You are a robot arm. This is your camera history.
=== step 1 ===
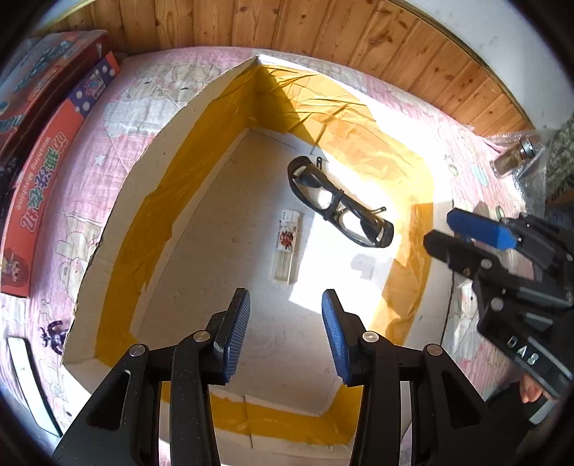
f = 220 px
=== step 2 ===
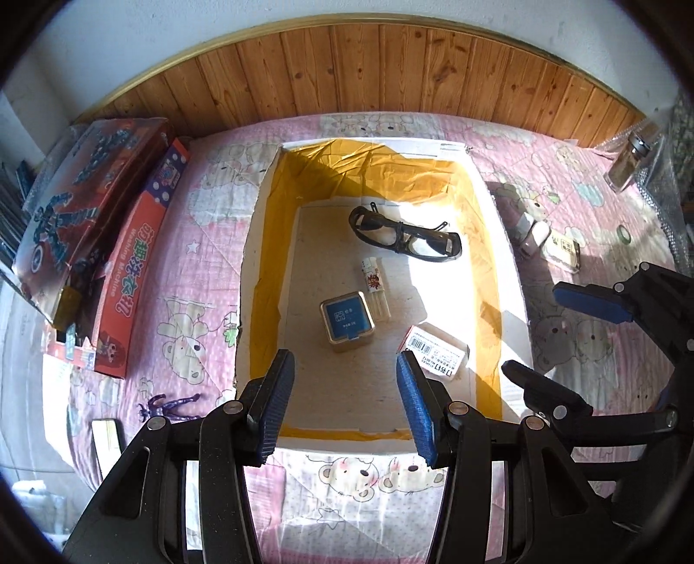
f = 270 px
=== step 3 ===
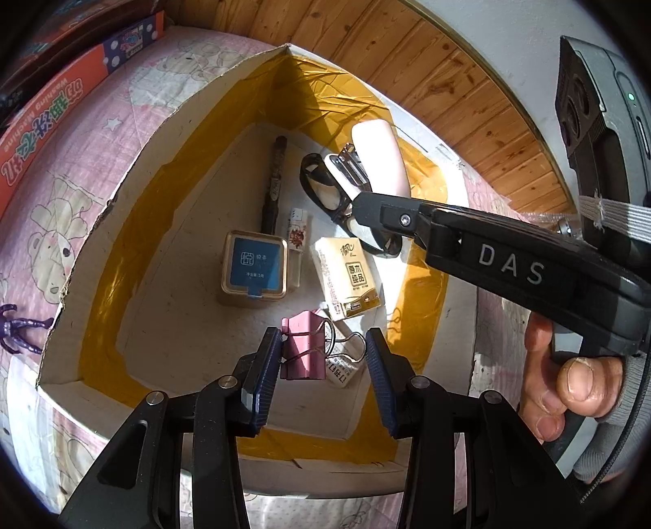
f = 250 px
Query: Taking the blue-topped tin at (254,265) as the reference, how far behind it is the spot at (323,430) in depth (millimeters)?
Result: I'd say 31 mm.
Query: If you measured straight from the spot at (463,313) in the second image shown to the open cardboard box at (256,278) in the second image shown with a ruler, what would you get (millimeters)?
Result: Approximately 238 mm.
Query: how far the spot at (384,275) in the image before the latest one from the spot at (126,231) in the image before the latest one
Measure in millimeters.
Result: They're about 412 mm apart.
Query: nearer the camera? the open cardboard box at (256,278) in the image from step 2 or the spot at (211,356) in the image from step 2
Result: The open cardboard box at (256,278) in the image from step 2 is closer to the camera.
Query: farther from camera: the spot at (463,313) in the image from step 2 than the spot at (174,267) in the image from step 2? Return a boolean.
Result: false
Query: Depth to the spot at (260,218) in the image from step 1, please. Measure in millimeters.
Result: It's 234 mm away.
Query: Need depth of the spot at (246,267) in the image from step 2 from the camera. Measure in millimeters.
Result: It's roughly 217 mm from the lens.
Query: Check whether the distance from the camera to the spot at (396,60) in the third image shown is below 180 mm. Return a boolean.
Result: false
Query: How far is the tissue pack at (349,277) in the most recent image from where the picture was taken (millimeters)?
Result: It's 223 mm away.
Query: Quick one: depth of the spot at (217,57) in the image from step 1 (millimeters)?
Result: 312 mm or so.
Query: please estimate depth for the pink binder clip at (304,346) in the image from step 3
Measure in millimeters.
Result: That's 108 mm.
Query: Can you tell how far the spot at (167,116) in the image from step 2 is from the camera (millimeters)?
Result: Around 439 mm.
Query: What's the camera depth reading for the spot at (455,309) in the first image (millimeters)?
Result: 242 mm, roughly.
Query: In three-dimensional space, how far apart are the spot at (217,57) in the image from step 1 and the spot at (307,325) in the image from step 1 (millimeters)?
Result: Best guess: 481 mm.
